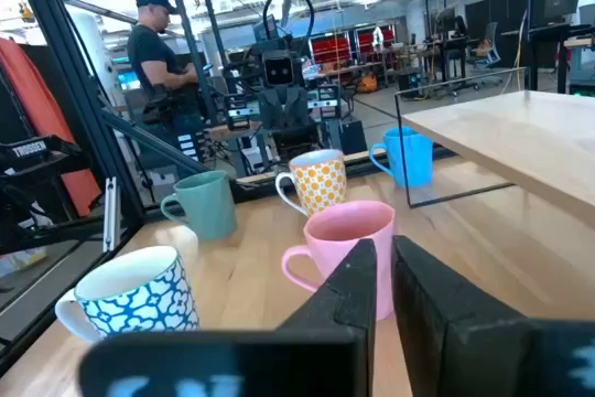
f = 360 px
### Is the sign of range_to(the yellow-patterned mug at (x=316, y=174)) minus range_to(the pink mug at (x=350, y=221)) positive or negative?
positive

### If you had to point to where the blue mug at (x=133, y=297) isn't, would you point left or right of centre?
right

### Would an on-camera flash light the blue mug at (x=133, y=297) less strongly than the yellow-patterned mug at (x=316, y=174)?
no

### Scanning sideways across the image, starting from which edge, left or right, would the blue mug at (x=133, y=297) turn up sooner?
left

